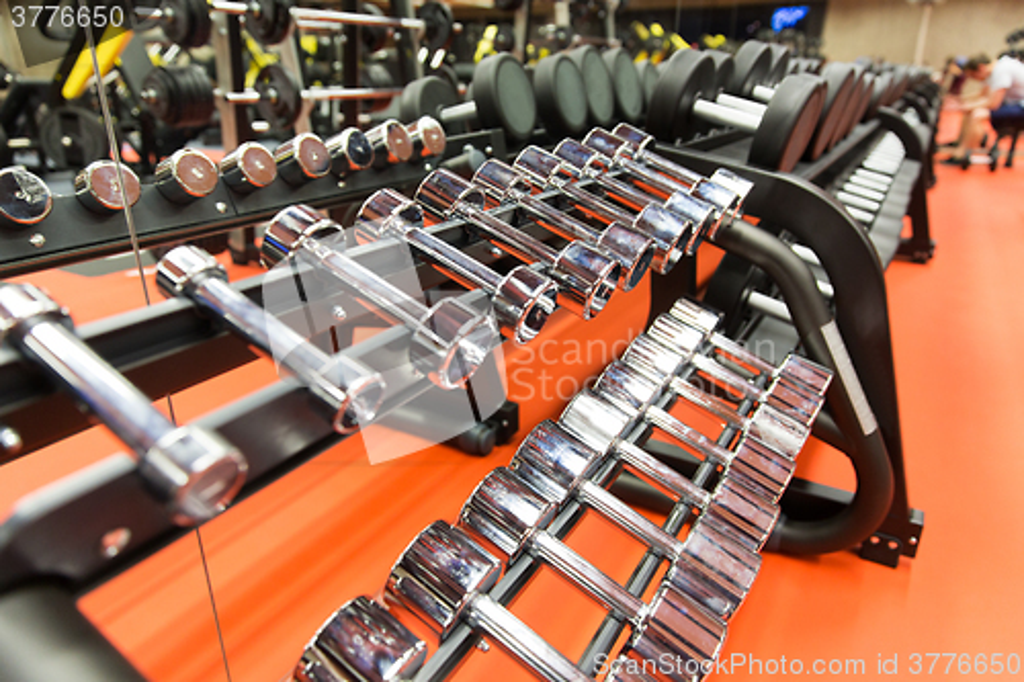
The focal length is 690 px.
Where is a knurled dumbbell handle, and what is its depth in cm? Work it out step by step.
Location: (99, 386)
Endpoints: (33, 326), (158, 439)
Apparent size = √((158 - 33)² + (439 - 326)²) = 169 px
Real size ≈ 9.0 cm
Depth = focal length · real size / apparent size = 690 · 9.0 / 169 = 36.7 cm
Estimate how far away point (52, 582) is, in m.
0.403
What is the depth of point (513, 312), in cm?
54.3
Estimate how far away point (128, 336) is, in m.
0.488
